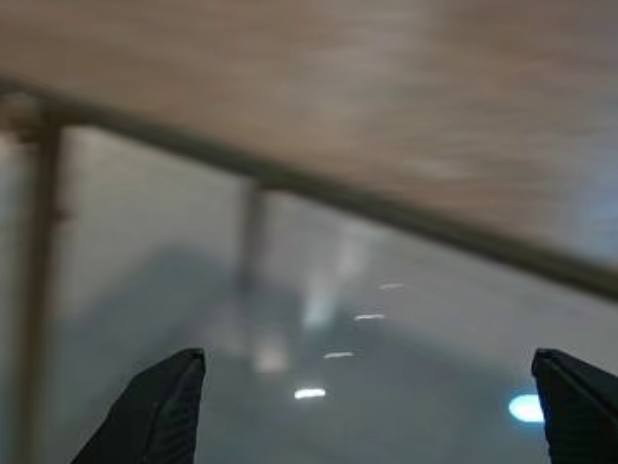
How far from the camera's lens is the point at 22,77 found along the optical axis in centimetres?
44.5

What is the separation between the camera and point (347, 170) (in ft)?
1.161

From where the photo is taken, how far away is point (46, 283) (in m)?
0.721

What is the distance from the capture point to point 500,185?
0.345 metres

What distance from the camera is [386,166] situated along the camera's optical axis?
1.175 feet

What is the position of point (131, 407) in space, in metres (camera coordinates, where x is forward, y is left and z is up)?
(0.089, 0.023, -0.023)

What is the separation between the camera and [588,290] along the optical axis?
296 millimetres

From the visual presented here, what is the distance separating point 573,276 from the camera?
0.297m

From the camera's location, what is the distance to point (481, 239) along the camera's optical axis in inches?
12.32

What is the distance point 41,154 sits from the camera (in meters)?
0.636
